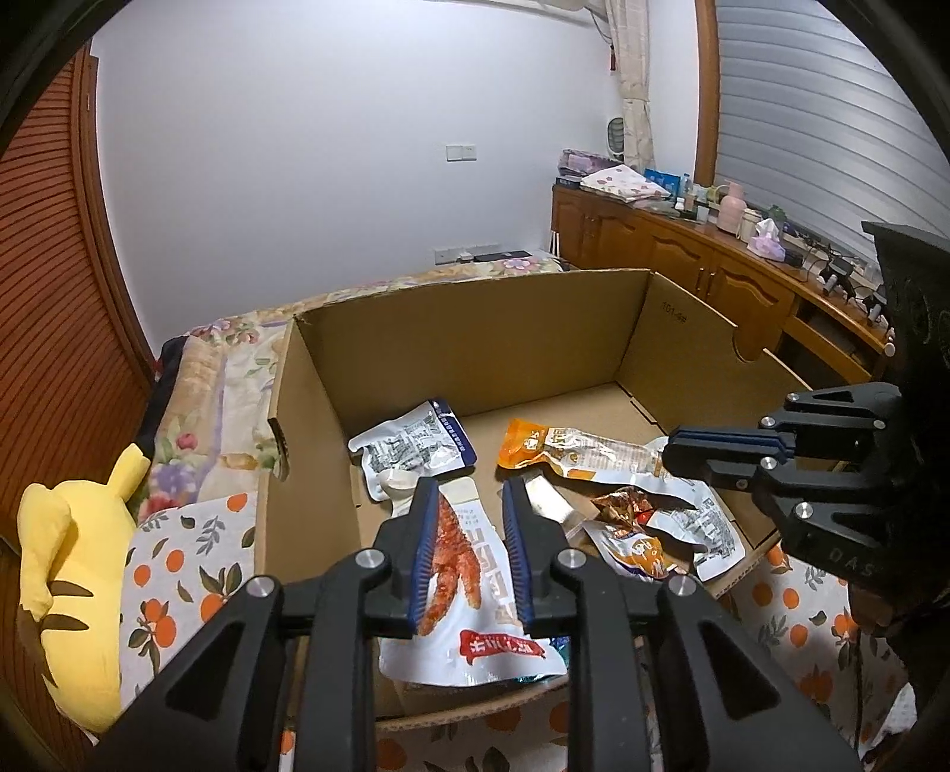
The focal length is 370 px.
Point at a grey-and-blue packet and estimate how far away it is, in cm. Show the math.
Location: (415, 445)
Edge pixels: (364, 474), (462, 429)
Apparent size = sqrt((462 - 364)**2 + (474 - 429)**2) = 108 px
True size ~ 8.3 cm
Distance = focal length * true size / apparent size = 370 * 8.3 / 108 = 28.4 cm
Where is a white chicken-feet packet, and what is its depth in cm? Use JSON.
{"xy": [475, 600], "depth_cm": 14.3}
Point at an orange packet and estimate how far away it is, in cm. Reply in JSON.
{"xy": [570, 451], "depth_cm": 26.5}
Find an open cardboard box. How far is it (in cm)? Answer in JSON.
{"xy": [475, 332], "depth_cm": 27.4}
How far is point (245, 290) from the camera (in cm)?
159.6
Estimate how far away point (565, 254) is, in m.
2.042
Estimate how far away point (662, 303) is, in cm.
28.1
